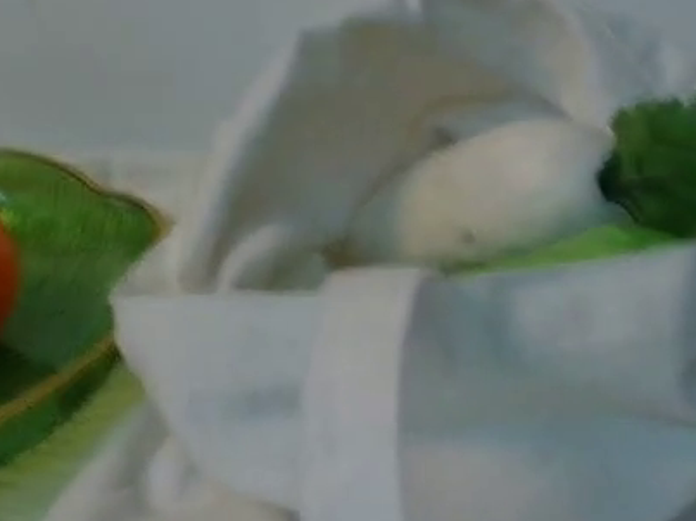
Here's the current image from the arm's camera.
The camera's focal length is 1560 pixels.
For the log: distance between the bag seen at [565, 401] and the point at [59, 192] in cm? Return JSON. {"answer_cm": 25.9}
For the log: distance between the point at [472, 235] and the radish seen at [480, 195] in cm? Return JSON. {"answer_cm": 1.3}
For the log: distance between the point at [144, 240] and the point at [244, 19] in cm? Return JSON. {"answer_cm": 9.6}
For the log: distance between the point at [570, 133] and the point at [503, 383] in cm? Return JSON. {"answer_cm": 11.0}
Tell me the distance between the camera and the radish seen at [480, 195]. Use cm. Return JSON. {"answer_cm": 48.1}
